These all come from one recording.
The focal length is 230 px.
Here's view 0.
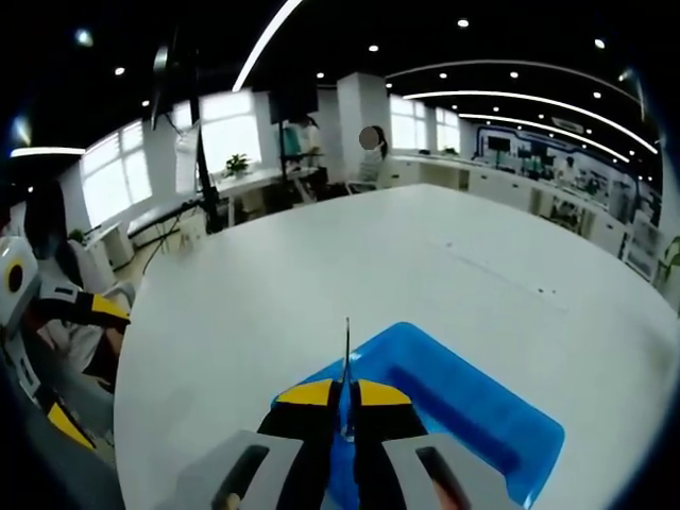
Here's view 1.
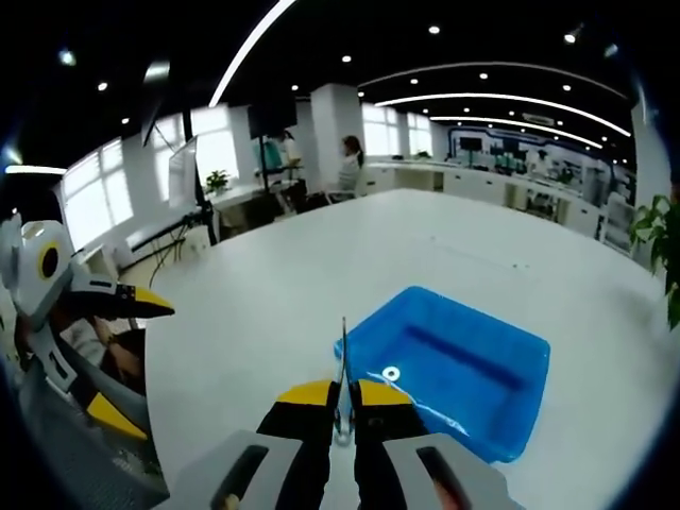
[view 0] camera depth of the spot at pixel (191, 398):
0.16 m
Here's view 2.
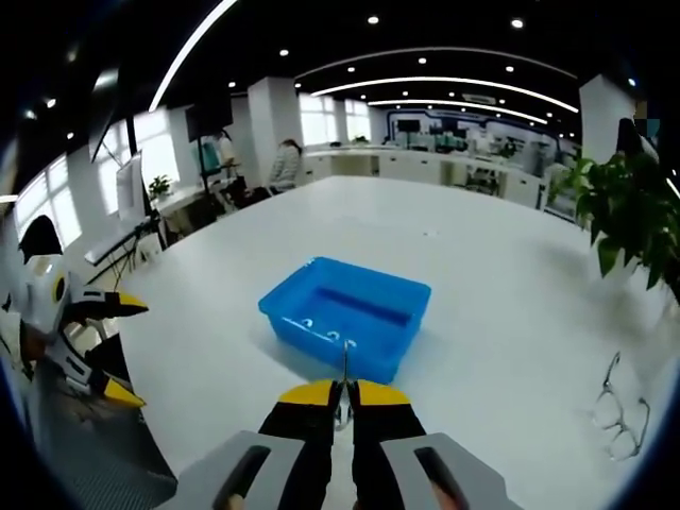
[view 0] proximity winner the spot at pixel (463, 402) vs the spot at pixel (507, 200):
the spot at pixel (463, 402)
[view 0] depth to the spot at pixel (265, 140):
3.57 m
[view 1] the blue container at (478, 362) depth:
0.19 m
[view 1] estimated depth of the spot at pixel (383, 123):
4.85 m
